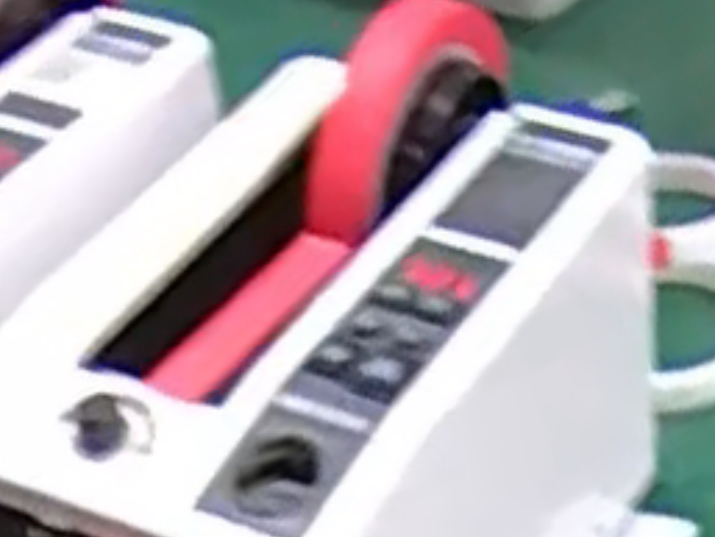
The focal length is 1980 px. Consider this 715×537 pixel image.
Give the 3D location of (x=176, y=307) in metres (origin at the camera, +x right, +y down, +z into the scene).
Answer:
(-0.053, 0.011, 0.593)

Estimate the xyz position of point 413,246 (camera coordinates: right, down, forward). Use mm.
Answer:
(17, -7, 587)

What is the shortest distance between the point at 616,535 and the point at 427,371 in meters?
0.17

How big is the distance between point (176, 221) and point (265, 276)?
0.113ft

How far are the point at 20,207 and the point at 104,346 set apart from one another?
71 mm

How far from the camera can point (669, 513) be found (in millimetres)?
685

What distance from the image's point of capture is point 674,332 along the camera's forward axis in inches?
30.35

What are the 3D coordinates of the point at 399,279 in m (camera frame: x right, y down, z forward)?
(0.012, 0.003, 0.574)

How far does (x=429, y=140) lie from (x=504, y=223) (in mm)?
45

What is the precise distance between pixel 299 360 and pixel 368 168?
0.09 m

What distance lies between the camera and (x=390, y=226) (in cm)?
59.2

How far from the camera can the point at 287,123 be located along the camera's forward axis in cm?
63.9

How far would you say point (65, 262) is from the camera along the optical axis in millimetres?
594

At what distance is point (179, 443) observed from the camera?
53.4 cm

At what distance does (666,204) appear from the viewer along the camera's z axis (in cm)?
78.8

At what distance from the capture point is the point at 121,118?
658 mm

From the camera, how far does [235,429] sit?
0.53 m
